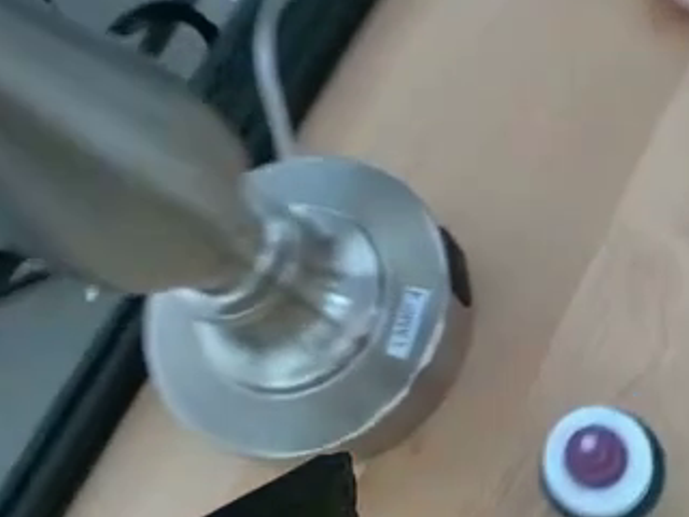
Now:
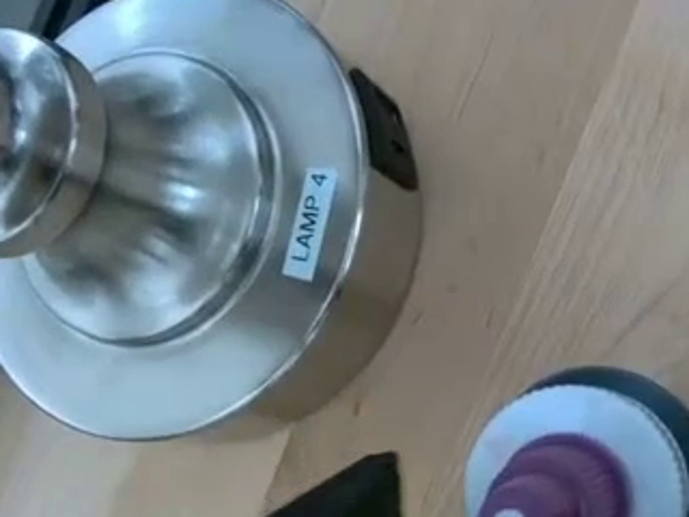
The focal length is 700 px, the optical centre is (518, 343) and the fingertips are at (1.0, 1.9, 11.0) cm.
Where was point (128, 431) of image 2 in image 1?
[254, 452]
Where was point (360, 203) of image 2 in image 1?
[442, 313]
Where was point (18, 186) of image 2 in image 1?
[251, 290]
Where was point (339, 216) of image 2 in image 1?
[427, 319]
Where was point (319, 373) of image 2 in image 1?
[397, 424]
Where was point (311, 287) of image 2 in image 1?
[402, 363]
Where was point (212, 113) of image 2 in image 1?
[350, 249]
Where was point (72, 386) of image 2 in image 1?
[220, 417]
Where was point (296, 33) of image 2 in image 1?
[409, 202]
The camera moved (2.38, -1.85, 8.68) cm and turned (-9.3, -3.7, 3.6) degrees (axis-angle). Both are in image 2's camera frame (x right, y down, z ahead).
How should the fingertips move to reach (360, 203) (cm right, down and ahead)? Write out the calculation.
Match in image 1: (442, 313)
Lens distortion: small
With the camera's turn undone = (442, 313) rotated by (9.3, 3.7, -3.6) degrees = (481, 201)
Shift in x = 481 - 360 = 121 px
Pixels from centre = 481 - 518 = -37 px
Depth = (focal length * move right - pixels from centre * move ahead) / shift = (700 * 2.38 - (-37) * 8.68) / 121 = (1666 - (-321.16)) / 121 = 1987.16 / 121 = 16.4 cm
Right of the camera = (x - centre x) * depth / focal length = (360 - 518) * 16.4 / 700 = -3.7 cm
Down from the camera = (y - centre y) * depth / focal length = (203 - 343) * 16.4 / 700 = -3.3 cm
Offset = (right, down, depth) - fingertips = (-3.7, -3.3, 16.4) - (1.0, 1.9, 11.0) = (-4.7, -5.2, 5.4) cm
Between the fingers? no
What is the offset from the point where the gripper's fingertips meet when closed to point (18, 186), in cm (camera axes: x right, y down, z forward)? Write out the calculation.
Match in image 1: (251, 290)
Lens distortion: small
With the camera's turn undone = (251, 290) rotated by (9.3, 3.7, -3.6) degrees = (290, 192)
Shift in x = 290 - 18 = 272 px
Pixels from centre = 290 - 518 = -228 px
Depth = (focal length * move right - pixels from centre * move ahead) / shift = (700 * 2.38 - (-228) * 8.68) / 272 = (1666 - (-1979.04)) / 272 = 3645.04 / 272 = 13.4 cm
Right of the camera = (x - centre x) * depth / focal length = (18 - 518) * 13.4 / 700 = -9.6 cm
Down from the camera = (y - centre y) * depth / focal length = (186 - 343) * 13.4 / 700 = -3.0 cm
Offset = (right, down, depth) - fingertips = (-9.6, -3.0, 13.4) - (1.0, 1.9, 11.0) = (-10.6, -4.9, 2.4) cm
Between the fingers? no
